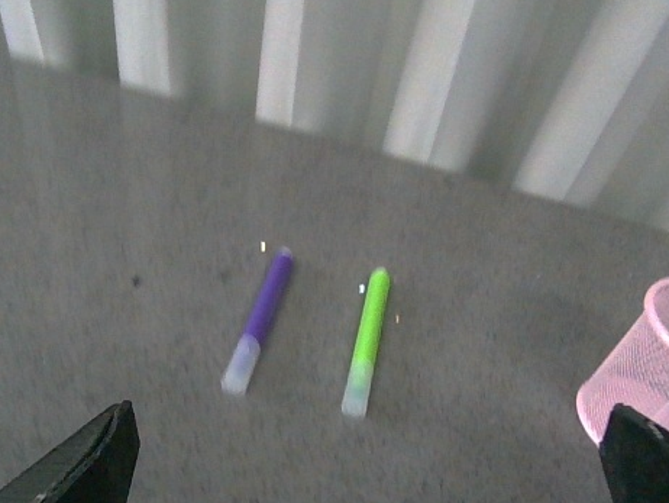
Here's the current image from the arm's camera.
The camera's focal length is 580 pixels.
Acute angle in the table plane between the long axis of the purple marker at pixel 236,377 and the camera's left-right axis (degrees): 79
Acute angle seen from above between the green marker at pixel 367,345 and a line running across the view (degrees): 80
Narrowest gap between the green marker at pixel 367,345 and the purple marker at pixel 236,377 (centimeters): 5.8
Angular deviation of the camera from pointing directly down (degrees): 53
